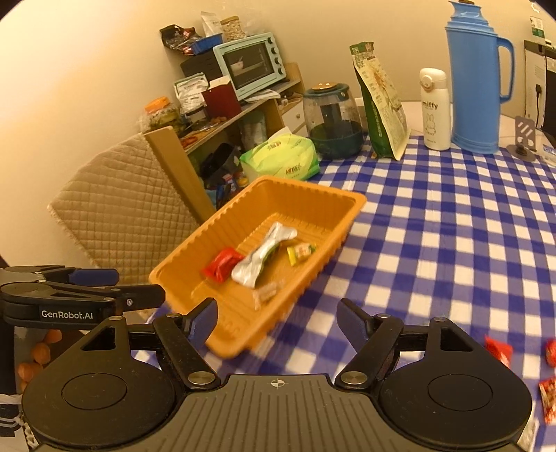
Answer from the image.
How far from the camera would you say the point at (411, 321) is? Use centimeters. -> 26.0 centimeters
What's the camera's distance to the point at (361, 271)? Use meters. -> 0.333 meters
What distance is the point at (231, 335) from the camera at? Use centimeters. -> 31.7 centimeters
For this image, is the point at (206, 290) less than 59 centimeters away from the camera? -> yes
